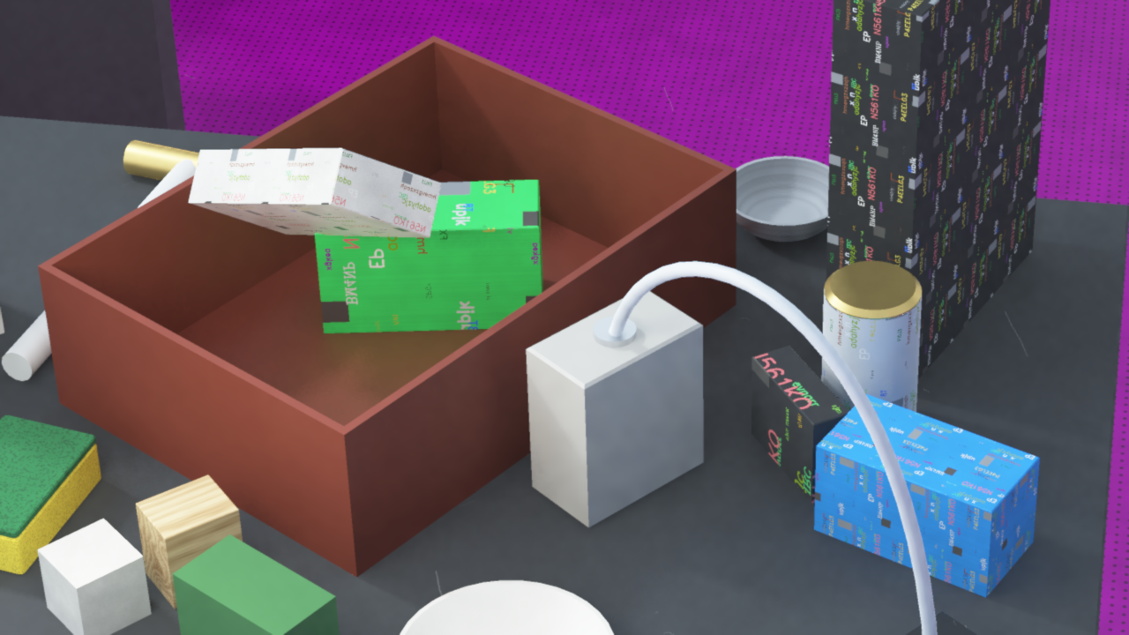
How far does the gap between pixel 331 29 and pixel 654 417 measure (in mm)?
2183

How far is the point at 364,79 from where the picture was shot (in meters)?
2.317

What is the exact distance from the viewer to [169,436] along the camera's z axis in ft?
6.937

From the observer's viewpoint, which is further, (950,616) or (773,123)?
(773,123)

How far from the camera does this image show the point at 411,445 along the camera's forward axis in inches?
79.71

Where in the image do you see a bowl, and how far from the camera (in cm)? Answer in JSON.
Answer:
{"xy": [782, 197], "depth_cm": 237.5}

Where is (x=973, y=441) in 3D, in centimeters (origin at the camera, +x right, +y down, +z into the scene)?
(26.9, 8.1, 201.5)

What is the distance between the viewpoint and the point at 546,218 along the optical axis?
7.765ft

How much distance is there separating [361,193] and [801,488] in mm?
360

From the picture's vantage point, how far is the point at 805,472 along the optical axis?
2.076m

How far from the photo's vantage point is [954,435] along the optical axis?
202.0cm

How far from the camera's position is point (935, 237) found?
2.135m

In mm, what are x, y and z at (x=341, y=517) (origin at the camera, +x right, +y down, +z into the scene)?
(-146, 131, 2012)

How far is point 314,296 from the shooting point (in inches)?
90.21

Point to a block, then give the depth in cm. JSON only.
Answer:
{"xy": [183, 528], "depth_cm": 198.4}

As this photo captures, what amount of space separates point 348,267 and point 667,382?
0.290 meters

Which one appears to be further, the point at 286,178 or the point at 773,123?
the point at 773,123

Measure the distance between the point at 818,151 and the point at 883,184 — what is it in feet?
5.901
